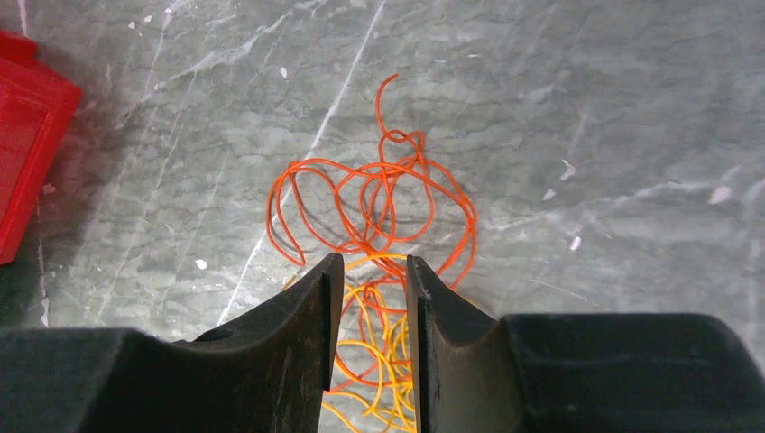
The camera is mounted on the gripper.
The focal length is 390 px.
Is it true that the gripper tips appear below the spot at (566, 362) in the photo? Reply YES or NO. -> NO.
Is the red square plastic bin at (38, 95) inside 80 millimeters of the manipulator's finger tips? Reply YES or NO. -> NO.
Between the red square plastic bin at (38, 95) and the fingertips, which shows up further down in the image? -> The fingertips.
